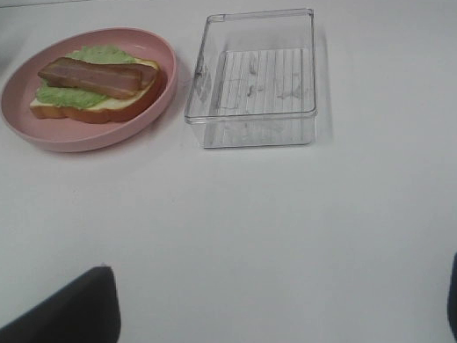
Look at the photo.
<question>Project the fingertip-to-bread slice located at (111, 110) vector onto the approach axis: how long is it in mm? A rough figure will do.</question>
<answer>382</answer>
<question>Give me the side offset to the bread slice located at (111, 110), measured from the fingertips. In mm, please. A rough figure will do.</question>
<answer>left 173</answer>
